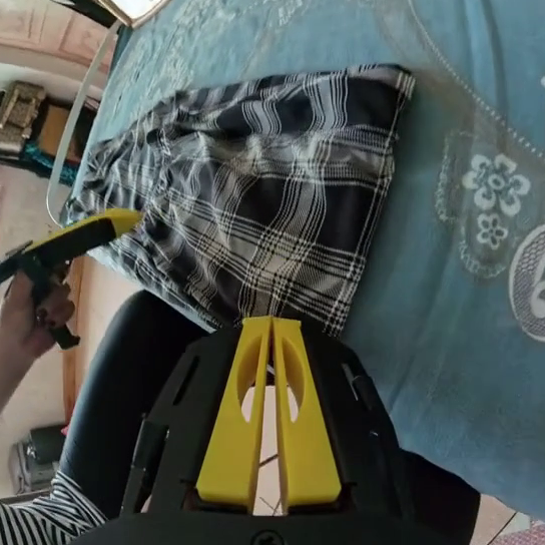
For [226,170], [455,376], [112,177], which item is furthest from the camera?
[112,177]

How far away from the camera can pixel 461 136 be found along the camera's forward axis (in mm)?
167

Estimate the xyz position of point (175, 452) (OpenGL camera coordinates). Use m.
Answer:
(-0.025, -0.044, -0.059)

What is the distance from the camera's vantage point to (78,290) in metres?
3.054

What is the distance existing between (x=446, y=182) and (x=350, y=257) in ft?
0.286

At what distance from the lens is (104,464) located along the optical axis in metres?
0.313

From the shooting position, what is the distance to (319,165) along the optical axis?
0.215 m

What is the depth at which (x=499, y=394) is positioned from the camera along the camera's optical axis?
125mm

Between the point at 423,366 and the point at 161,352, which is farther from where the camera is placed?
the point at 161,352

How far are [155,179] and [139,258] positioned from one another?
0.127 m

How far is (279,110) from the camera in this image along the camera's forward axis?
26.2cm

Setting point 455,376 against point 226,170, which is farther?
point 226,170

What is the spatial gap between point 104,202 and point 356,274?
648 mm

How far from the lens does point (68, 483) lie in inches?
11.76

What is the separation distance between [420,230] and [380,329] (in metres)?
0.072

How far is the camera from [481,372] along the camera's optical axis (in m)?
0.135

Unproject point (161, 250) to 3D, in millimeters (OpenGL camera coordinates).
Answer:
(-144, 31, -354)

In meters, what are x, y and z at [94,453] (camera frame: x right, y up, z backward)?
(-0.276, -0.262, -0.317)

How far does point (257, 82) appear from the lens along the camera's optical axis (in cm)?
30.2

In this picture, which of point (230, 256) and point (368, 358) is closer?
point (368, 358)

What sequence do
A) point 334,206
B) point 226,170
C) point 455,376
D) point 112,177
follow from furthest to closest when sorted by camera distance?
point 112,177
point 226,170
point 334,206
point 455,376

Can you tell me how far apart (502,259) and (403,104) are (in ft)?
0.430

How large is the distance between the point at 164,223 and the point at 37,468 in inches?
183.33
